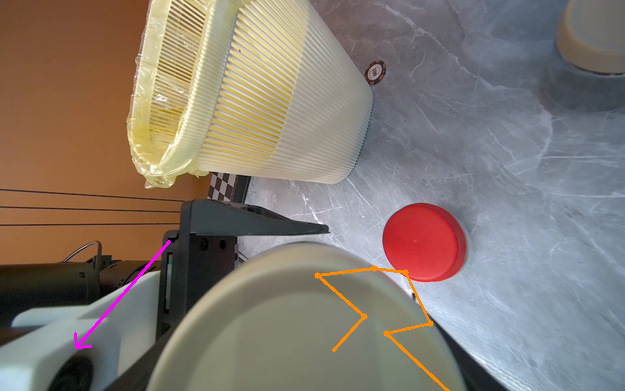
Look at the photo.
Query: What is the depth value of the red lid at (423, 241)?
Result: Maybe 0.202 meters.
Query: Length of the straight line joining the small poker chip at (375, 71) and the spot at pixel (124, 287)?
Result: approx 0.441 meters
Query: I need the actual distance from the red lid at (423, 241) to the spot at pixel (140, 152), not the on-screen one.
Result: About 0.323 meters apart.
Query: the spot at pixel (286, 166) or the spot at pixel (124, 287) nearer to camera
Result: The nearer one is the spot at pixel (124, 287).
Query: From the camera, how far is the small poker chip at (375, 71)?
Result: It's roughly 0.401 meters from the lens.
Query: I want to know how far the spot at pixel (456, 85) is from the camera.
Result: Maybe 0.316 meters.
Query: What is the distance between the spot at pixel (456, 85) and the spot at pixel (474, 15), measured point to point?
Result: Straight line: 0.093 meters.
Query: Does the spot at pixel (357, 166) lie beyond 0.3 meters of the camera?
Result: yes
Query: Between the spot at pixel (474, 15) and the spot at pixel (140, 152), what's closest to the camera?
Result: The spot at pixel (140, 152) is closer to the camera.
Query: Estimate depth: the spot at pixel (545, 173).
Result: 0.250 meters from the camera.
